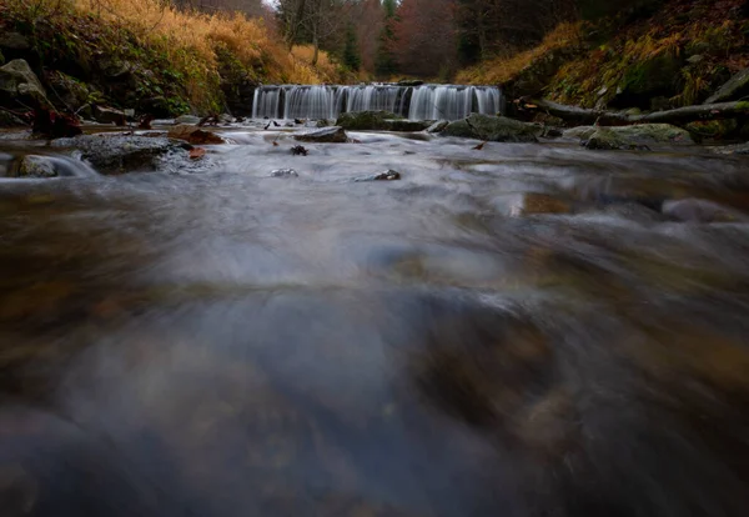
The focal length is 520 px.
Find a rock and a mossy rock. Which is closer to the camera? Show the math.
Rock: pixel (120, 151), depth ≈ 288.9 cm
Mossy rock: pixel (637, 136), depth ≈ 493.1 cm
Compare the depths: 288.9 < 493.1
Closer to the camera: rock
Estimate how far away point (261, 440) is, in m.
1.284
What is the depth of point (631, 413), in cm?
133.3
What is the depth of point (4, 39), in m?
4.688
